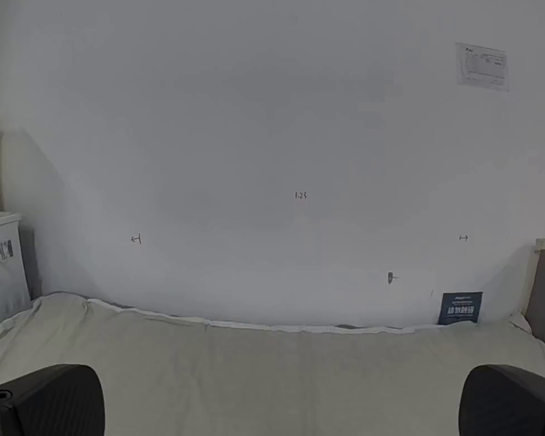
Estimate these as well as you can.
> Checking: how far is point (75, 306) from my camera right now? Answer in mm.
1066
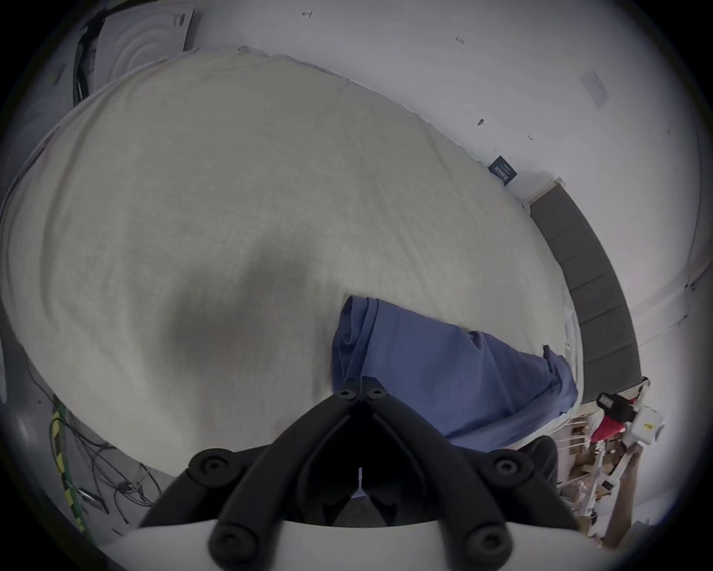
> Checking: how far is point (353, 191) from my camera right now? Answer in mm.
233
